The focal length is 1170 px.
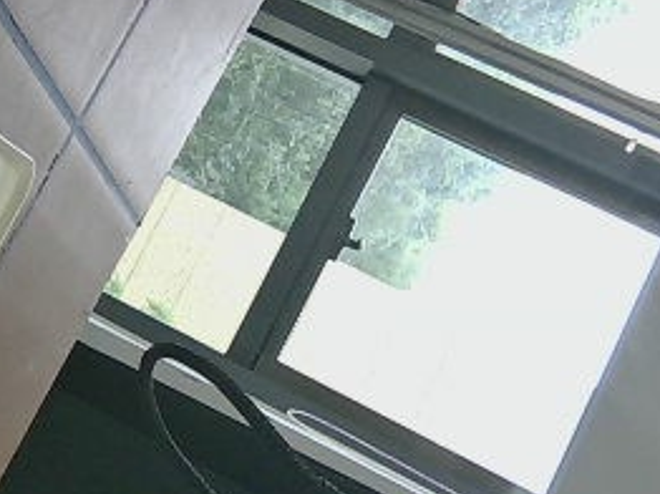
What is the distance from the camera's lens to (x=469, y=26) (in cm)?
142.3

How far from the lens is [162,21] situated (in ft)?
3.642

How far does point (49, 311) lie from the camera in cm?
120.2

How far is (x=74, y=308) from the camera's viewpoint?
1302 millimetres

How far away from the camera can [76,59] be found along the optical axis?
93.9 cm

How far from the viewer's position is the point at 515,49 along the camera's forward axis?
142.4 centimetres

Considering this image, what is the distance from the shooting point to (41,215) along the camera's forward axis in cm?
103.2
